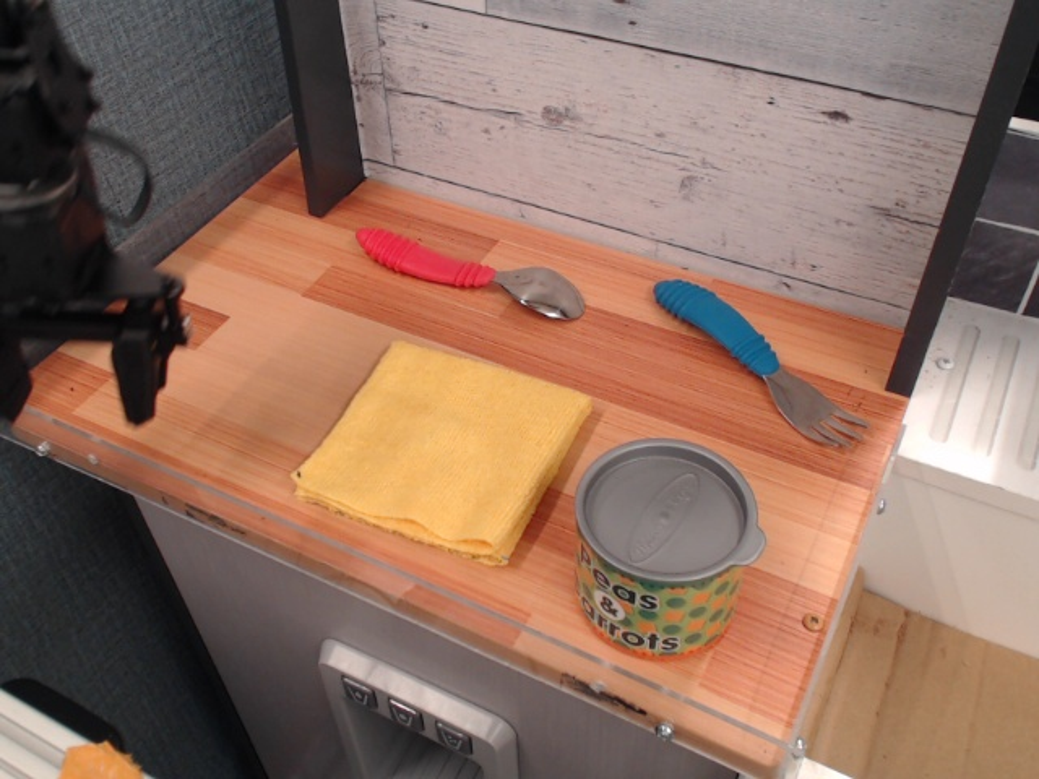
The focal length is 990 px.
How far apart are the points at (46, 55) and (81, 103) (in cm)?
3.5
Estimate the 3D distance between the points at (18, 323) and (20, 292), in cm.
2.2
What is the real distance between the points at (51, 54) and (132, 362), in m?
0.119
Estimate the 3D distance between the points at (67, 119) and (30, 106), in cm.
1.5
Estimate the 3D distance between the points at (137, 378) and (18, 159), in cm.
9.8
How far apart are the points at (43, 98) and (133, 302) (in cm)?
9.0
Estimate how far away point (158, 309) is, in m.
0.397
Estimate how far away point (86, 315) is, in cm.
39.4
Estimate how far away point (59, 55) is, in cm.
33.3
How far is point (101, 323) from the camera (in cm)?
39.1
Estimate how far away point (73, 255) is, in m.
0.371
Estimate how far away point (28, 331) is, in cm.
39.1
